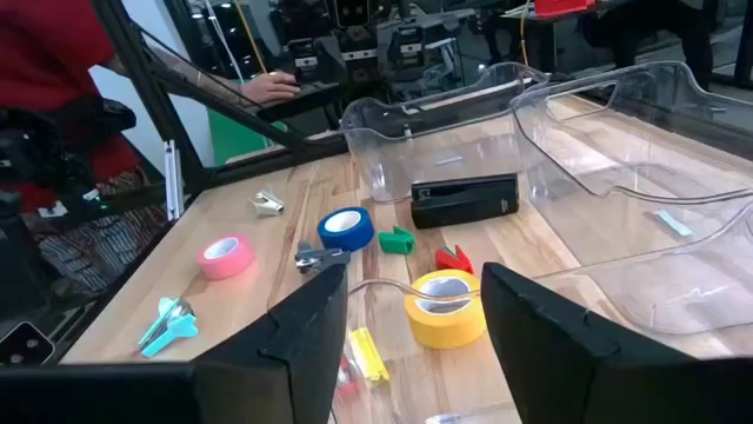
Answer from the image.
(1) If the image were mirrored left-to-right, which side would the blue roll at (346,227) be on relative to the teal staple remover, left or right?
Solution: left
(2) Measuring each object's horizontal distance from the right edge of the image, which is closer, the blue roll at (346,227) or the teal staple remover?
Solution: the blue roll
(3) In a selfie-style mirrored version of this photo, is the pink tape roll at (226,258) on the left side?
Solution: no
